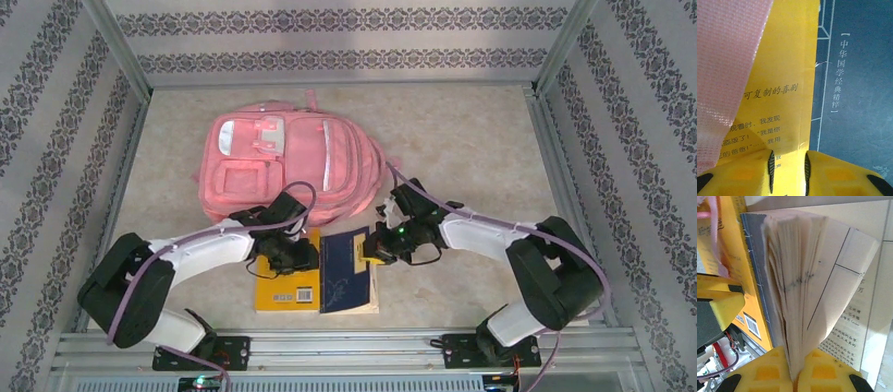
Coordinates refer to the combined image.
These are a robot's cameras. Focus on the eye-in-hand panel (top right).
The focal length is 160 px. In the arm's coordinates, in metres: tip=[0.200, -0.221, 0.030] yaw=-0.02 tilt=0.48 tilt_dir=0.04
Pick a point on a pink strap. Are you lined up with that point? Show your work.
Pink strap: pixel (709, 81)
Going straight down, the gripper lands at: (785, 151)
Offset right in the picture ~ -0.034 m
Offset up in the picture ~ 0.049 m
Picture right, in the arm's axes = (cos(yaw), sin(yaw)) = (cos(-0.02), sin(-0.02)) = (1.000, -0.020)
Picture up, in the arm's axes = (-sin(yaw), cos(yaw)) = (0.020, 1.000)
Move = offset right * picture right + offset up * picture up = -0.034 * (1.000, -0.020) + 0.049 * (0.020, 1.000) = (-0.033, 0.050) m
Goal = tip + move = (0.200, -0.221) + (-0.033, 0.050) = (0.167, -0.171) m
Distance to move = sqrt((-0.033)**2 + 0.050**2) = 0.060 m
Lined up (within 0.02 m)? 0.060 >= 0.02, so no
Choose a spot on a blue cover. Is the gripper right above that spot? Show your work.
Blue cover: pixel (872, 81)
Going straight down, the gripper lands at: (785, 151)
Offset right in the picture ~ 0.059 m
Offset up in the picture ~ 0.037 m
Picture right, in the arm's axes = (cos(yaw), sin(yaw)) = (cos(-0.02), sin(-0.02)) = (1.000, -0.020)
Picture up, in the arm's axes = (-sin(yaw), cos(yaw)) = (0.020, 1.000)
Move = offset right * picture right + offset up * picture up = 0.059 * (1.000, -0.020) + 0.037 * (0.020, 1.000) = (0.060, 0.036) m
Goal = tip + move = (0.200, -0.221) + (0.060, 0.036) = (0.260, -0.185) m
Distance to move = sqrt(0.060**2 + 0.036**2) = 0.070 m
Lined up (within 0.02 m)? 0.070 >= 0.02, so no
